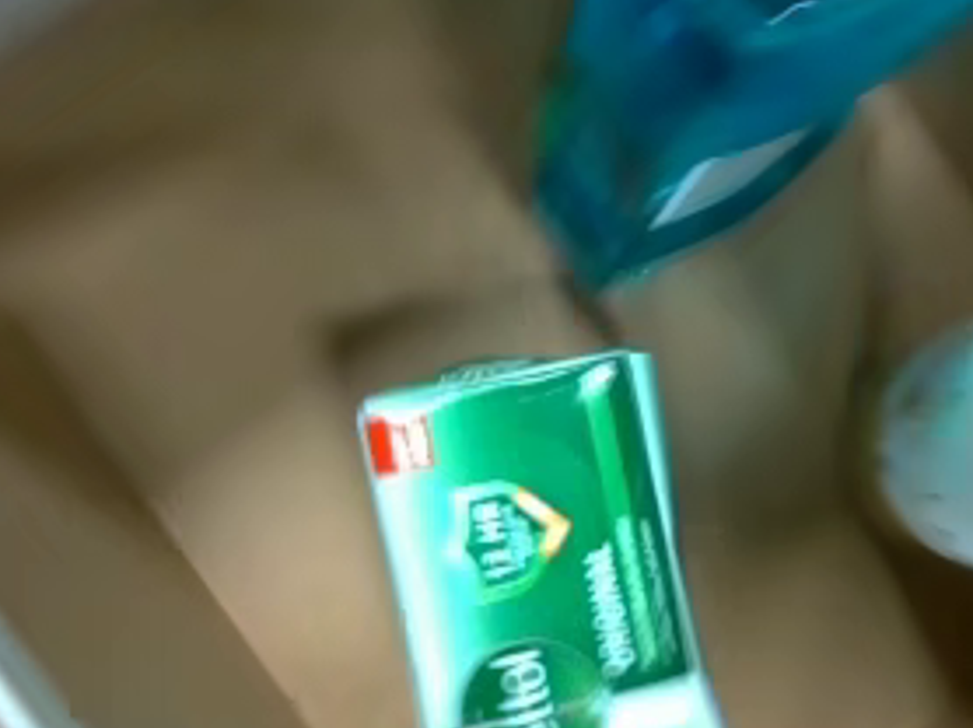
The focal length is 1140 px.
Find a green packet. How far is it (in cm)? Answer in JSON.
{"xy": [516, 467], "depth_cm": 21.0}
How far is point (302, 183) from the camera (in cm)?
23.2
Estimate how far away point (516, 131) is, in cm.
23.8
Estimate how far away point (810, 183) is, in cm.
24.6
